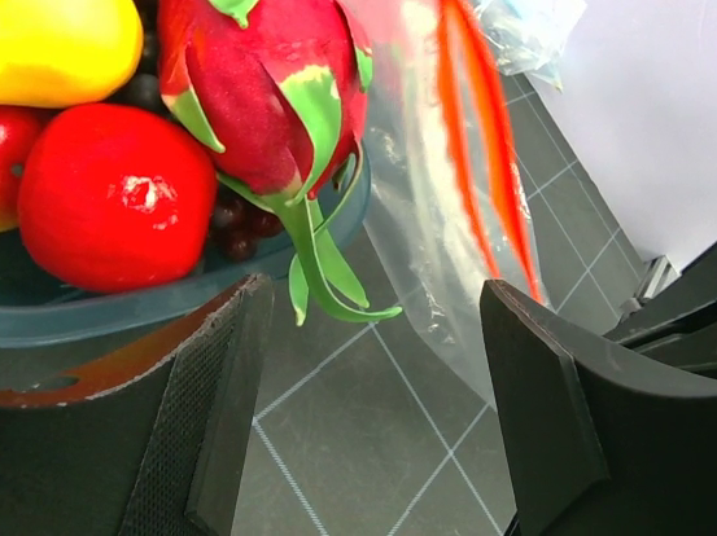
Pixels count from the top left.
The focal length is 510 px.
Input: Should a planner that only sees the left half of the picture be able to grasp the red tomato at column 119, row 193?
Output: Yes.
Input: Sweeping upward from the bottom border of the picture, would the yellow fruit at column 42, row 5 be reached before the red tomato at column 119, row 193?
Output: No.
